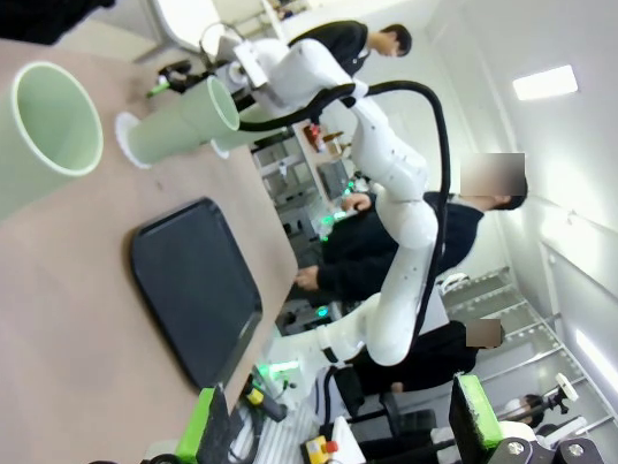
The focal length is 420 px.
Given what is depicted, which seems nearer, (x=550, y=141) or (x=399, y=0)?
(x=550, y=141)

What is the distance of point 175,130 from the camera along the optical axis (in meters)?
0.589

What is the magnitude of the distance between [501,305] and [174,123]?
17.109 ft

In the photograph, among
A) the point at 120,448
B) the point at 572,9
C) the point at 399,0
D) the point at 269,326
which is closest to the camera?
the point at 120,448

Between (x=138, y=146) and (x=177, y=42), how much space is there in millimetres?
654

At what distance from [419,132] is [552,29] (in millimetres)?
2419

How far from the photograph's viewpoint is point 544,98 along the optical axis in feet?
10.342

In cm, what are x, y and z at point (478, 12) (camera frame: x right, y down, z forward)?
(171.9, -224.3, 359.6)

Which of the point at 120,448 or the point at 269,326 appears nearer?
the point at 120,448

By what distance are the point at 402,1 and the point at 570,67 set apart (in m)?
2.256

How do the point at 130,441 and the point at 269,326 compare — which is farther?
the point at 269,326

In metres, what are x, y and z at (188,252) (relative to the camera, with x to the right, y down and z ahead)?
(-0.195, 0.033, 0.653)

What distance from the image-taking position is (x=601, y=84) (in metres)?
2.336

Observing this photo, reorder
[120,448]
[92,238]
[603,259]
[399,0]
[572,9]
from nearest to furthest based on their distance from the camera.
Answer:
[120,448] → [92,238] → [572,9] → [603,259] → [399,0]

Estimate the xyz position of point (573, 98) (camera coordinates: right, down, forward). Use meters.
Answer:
(2.115, -1.083, 2.750)

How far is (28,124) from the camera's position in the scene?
262 mm

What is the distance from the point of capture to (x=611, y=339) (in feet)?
10.406

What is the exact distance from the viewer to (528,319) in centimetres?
465.2

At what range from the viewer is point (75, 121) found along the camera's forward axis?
0.270 m

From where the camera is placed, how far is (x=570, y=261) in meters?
3.647

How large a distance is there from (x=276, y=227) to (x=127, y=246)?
723 mm

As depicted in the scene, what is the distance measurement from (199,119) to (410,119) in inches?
185.94

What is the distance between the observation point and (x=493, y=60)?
3.751 m
